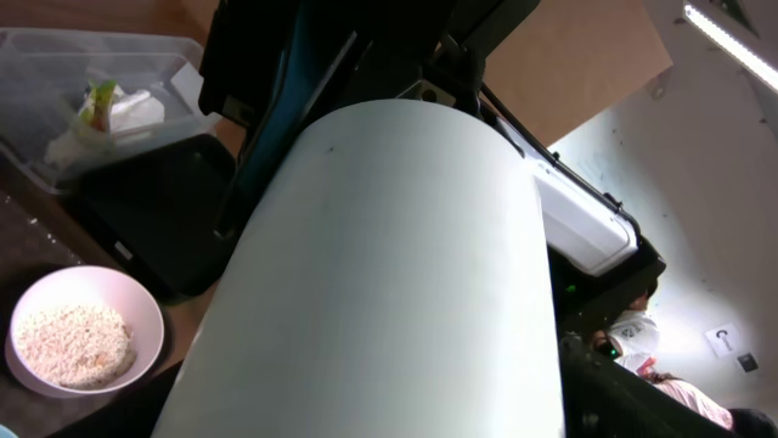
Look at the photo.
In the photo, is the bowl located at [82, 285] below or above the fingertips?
above
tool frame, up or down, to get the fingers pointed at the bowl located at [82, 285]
down
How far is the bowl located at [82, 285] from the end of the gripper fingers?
406 millimeters
